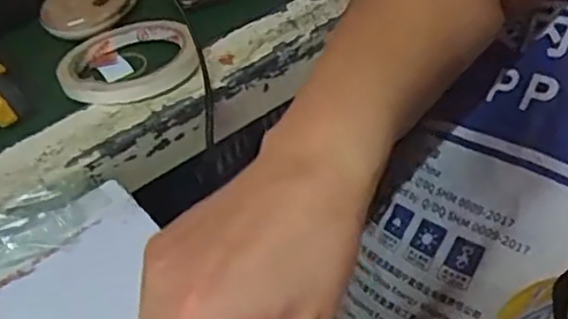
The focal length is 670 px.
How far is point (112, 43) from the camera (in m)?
0.461
